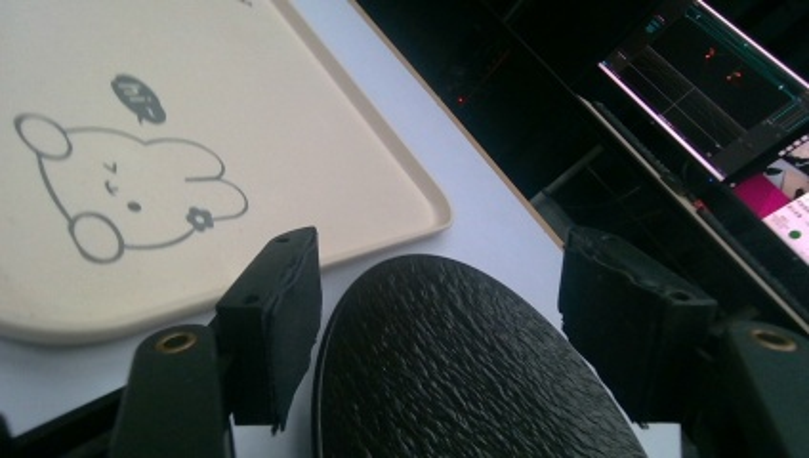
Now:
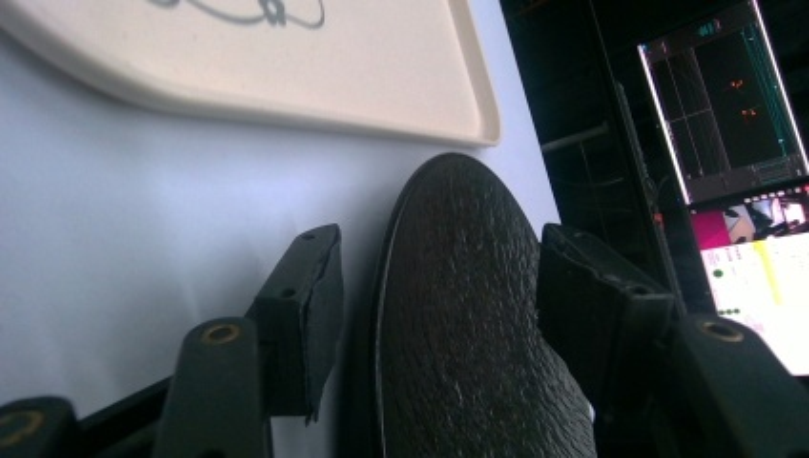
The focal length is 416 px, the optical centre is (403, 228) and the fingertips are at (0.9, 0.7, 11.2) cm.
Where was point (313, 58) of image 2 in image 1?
[244, 238]
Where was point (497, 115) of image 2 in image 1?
[446, 201]
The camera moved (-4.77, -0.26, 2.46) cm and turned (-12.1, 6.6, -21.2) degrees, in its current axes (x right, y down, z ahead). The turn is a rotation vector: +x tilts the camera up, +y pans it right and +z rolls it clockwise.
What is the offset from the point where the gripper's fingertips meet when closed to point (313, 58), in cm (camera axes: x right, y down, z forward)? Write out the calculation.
In image 1: (244, 238)
Lens distortion: small
With the camera's turn undone = (244, 238) rotated by (12.1, -6.6, 21.2) degrees = (206, 76)
Shift in x = 206 − 313 = -107 px
Pixels from centre = 206 − 403 = -197 px
Depth = (focal length × move right − pixels from centre × move ahead) / shift = (416 × (-4.77) − (-197) × 2.46) / (-107) = (-1984.32 − (-484.62)) / (-107) = -1499.7 / (-107) = 14.0 cm
Right of the camera = (x − centre x) × depth / focal length = (313 − 403) × 14.0 / 416 = -3.0 cm
Down from the camera = (y − centre y) × depth / focal length = (58 − 228) × 14.0 / 416 = -5.7 cm
Offset = (right, down, depth) − fingertips = (-3.0, -5.7, 14.0) − (0.9, 0.7, 11.2) = (-3.9, -6.4, 2.8) cm
Between the fingers? no
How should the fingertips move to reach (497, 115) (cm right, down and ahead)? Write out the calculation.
In image 1: (446, 201)
Lens distortion: small
With the camera's turn undone = (446, 201) rotated by (12.1, -6.6, 21.2) degrees = (423, 122)
Shift in x = 423 − 497 = -74 px
Pixels from centre = 423 − 403 = 20 px
Depth = (focal length × move right − pixels from centre × move ahead) / shift = (416 × (-4.77) − 20 × 2.46) / (-74) = (-1984.32 − 49.2) / (-74) = -2033.52 / (-74) = 27.5 cm
Right of the camera = (x − centre x) × depth / focal length = (497 − 403) × 27.5 / 416 = 6.2 cm
Down from the camera = (y − centre y) × depth / focal length = (115 − 228) × 27.5 / 416 = -7.5 cm
Offset = (right, down, depth) − fingertips = (6.2, -7.5, 27.5) − (0.9, 0.7, 11.2) = (5.3, -8.2, 16.3) cm
Between the fingers? no
